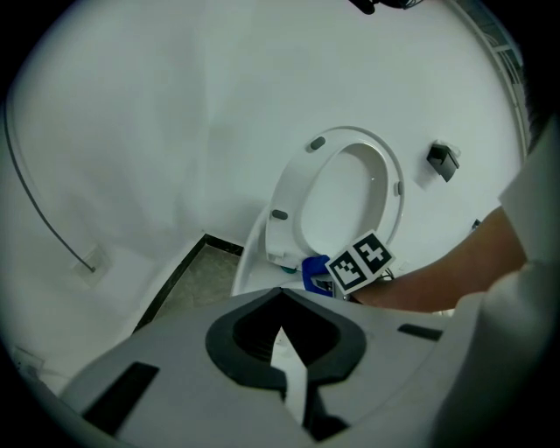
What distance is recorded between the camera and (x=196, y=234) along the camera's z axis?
2.358 ft

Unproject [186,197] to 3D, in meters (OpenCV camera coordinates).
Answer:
(-0.433, -0.123, 0.534)

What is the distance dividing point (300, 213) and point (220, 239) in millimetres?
643

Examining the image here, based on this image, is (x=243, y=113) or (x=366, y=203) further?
(x=243, y=113)

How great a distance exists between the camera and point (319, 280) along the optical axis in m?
0.269

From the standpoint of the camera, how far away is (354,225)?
35.3 centimetres

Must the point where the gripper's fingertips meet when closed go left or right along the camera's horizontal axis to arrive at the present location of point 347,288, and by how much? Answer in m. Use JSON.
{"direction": "right", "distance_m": 0.100}

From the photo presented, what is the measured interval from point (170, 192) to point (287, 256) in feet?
1.635

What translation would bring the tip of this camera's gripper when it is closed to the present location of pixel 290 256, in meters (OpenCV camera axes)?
(0.020, 0.041, 0.257)

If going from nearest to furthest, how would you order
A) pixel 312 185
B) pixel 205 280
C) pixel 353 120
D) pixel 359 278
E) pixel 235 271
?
pixel 359 278 < pixel 312 185 < pixel 353 120 < pixel 205 280 < pixel 235 271

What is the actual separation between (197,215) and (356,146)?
784 mm

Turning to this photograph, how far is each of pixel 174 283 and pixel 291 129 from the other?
903 mm

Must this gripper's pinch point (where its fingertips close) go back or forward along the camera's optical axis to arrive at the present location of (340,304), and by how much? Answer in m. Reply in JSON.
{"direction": "back", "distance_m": 0.037}

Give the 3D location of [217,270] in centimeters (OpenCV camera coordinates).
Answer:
(-36.4, 27.5, 70.2)

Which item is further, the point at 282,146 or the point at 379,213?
the point at 282,146

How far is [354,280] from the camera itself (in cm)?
17.4

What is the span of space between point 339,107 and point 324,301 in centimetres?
66.4

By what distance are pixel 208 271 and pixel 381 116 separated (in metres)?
1.171

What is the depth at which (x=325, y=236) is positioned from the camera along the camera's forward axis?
36.3cm

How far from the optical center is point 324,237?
36.3 centimetres

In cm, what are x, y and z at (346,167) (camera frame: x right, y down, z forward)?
(17.1, -14.4, 30.2)

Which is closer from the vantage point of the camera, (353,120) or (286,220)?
(286,220)

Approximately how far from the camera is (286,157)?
1.764 feet

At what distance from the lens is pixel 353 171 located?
1.003 feet

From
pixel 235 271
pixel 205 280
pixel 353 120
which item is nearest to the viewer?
pixel 353 120

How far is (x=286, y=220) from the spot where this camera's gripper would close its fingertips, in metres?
0.225

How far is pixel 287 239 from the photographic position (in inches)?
13.78
